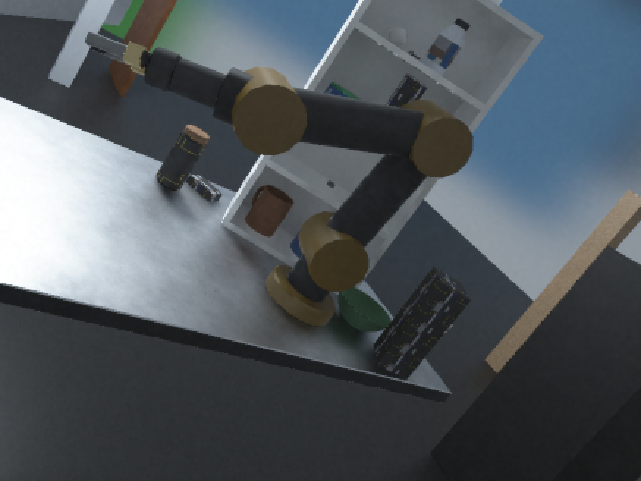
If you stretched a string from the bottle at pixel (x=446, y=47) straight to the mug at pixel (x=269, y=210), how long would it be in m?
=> 0.50 m
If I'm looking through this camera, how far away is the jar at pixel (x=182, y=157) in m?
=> 1.28 m
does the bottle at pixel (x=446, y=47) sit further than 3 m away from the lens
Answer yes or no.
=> No
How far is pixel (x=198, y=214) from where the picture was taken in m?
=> 1.29 m
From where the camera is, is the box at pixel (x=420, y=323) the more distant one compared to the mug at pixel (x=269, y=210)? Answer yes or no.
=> No
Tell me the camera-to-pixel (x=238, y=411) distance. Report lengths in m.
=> 1.91 m
